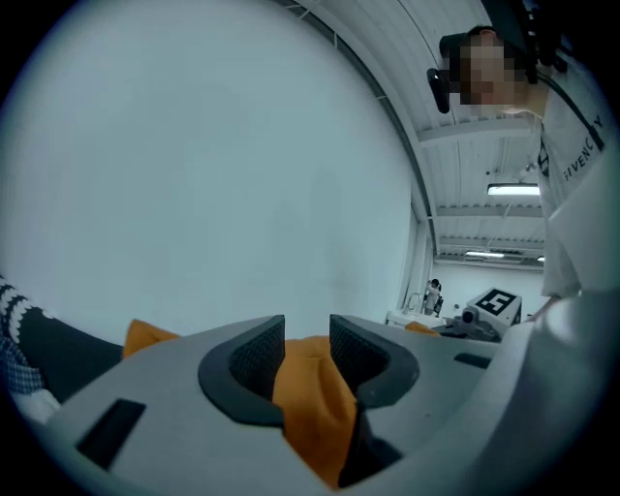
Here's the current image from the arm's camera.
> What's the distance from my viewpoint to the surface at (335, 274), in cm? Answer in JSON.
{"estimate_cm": 59.7}
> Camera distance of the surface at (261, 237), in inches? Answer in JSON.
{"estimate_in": 15.3}
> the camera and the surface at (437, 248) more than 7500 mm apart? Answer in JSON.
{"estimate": false}
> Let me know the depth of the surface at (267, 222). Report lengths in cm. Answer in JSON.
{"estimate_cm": 40.0}
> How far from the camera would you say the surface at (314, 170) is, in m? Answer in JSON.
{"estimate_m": 0.504}
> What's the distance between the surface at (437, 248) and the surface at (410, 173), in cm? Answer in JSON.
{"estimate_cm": 358.0}
